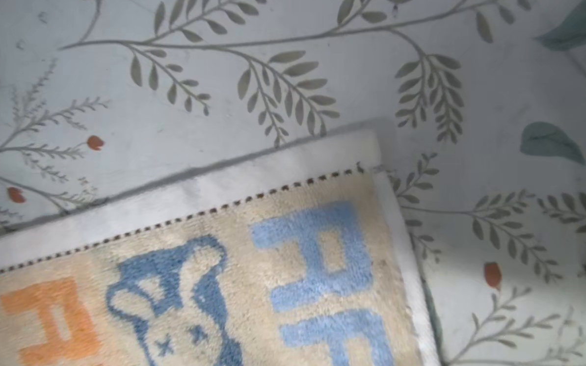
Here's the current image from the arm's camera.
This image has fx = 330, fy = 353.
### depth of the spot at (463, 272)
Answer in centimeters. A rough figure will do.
Maybe 12 cm.

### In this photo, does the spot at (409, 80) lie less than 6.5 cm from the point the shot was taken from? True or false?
False

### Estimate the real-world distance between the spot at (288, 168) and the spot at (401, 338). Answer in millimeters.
It's about 77 mm.

